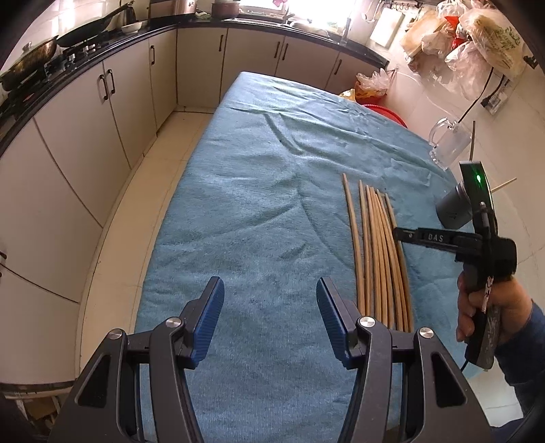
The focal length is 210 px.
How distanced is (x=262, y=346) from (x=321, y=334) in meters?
0.059

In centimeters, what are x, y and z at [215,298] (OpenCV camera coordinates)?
(-2.9, 3.7, 10.3)

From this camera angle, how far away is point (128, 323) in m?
0.684

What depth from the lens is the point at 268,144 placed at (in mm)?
297

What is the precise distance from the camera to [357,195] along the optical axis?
0.289 metres

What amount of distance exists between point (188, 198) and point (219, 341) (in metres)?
0.151

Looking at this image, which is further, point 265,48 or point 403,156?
point 265,48

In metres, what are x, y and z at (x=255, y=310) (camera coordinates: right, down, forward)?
(-0.013, 0.075, 0.180)

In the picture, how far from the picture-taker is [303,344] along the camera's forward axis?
0.564 ft

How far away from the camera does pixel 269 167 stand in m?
0.272

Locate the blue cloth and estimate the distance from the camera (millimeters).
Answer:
[238,190], 241 millimeters

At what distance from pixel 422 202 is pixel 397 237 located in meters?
0.166

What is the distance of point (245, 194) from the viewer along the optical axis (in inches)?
9.48

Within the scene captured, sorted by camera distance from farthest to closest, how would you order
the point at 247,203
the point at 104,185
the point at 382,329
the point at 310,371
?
the point at 104,185
the point at 247,203
the point at 310,371
the point at 382,329

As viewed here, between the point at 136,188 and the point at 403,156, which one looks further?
the point at 136,188

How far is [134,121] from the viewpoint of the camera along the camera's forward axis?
2.835 ft

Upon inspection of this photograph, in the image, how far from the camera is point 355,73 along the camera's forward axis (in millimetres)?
1062

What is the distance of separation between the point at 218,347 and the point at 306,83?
5.092 ft
